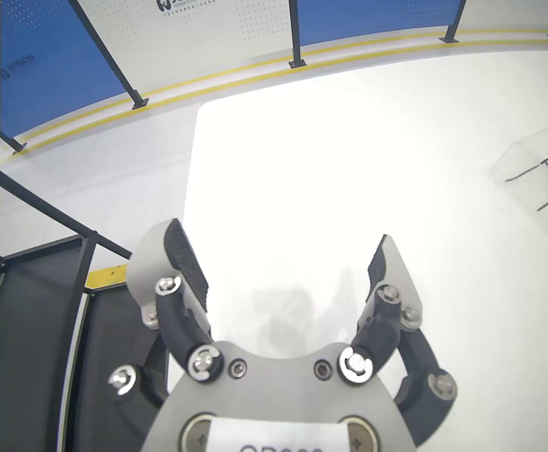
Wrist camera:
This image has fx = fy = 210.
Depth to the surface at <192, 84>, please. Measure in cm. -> Looks like 171 cm.
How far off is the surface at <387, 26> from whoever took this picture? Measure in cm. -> Somewhere near 157 cm.
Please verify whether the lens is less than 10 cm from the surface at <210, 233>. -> nope
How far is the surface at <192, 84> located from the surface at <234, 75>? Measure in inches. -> That's roughly 15 in.
